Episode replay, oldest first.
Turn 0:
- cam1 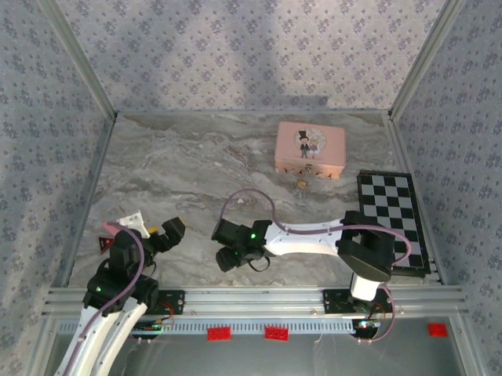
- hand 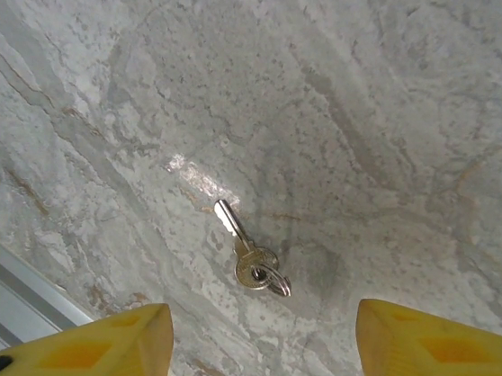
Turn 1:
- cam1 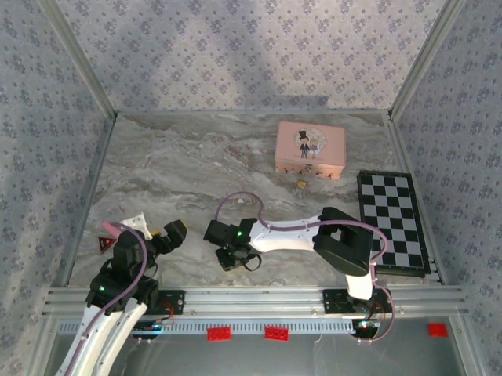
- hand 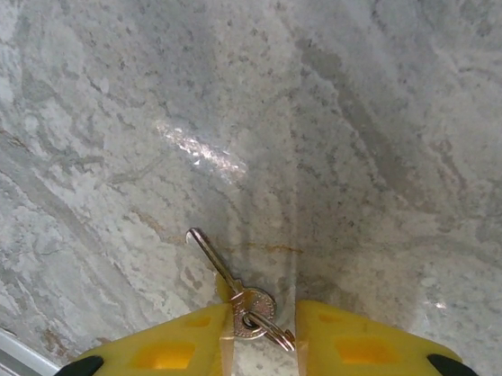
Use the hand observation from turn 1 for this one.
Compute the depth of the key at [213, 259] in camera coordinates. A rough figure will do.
9 centimetres
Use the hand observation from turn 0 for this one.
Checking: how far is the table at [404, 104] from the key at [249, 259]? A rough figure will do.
7 centimetres
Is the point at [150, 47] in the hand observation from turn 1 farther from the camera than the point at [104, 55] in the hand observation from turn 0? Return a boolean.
false
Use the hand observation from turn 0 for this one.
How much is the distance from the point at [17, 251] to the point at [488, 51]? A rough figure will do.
20 centimetres
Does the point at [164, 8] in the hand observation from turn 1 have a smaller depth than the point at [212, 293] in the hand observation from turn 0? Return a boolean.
true
